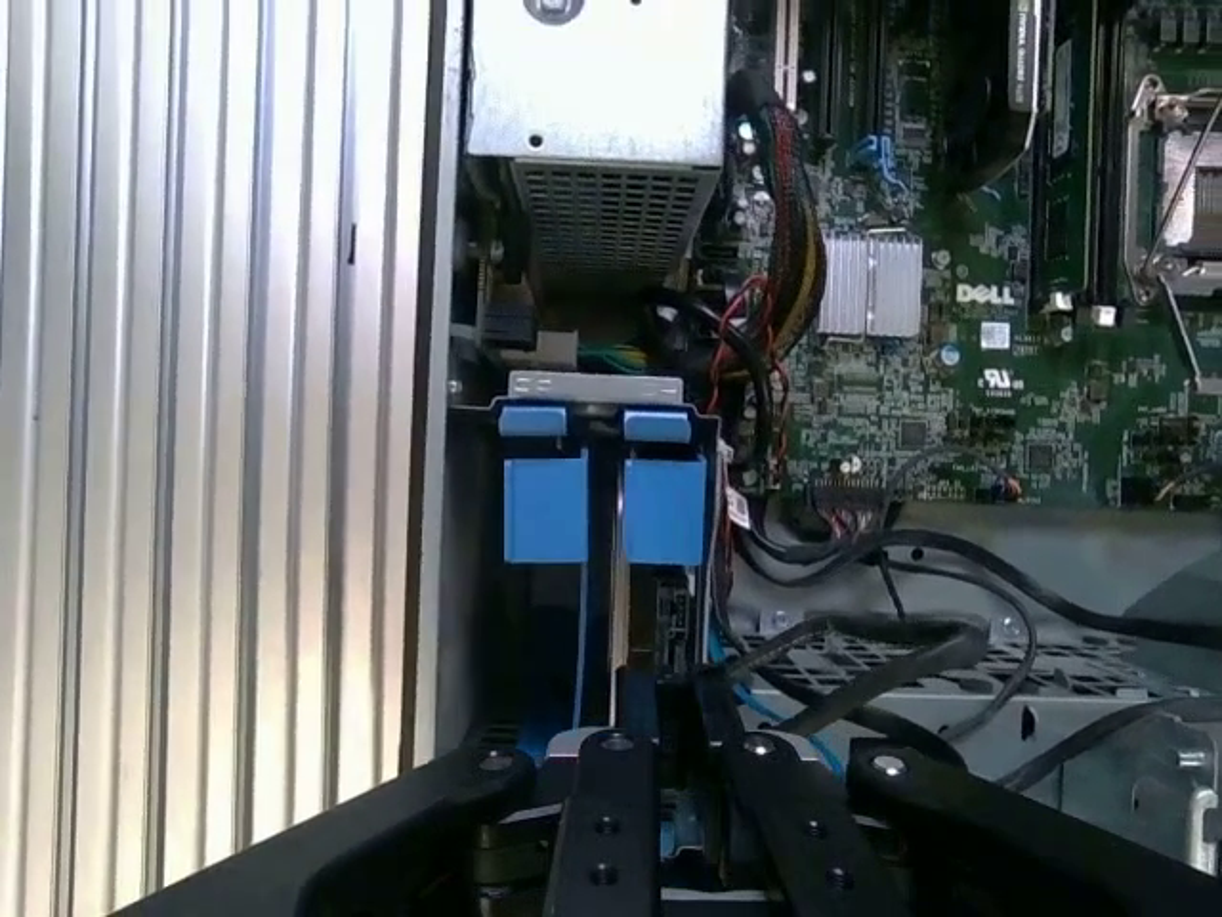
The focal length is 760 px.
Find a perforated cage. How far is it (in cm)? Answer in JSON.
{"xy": [608, 228], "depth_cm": 23.1}
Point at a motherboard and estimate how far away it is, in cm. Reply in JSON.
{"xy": [1033, 362], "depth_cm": 33.4}
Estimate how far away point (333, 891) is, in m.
0.078
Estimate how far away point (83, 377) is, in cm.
33.5
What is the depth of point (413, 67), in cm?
34.4
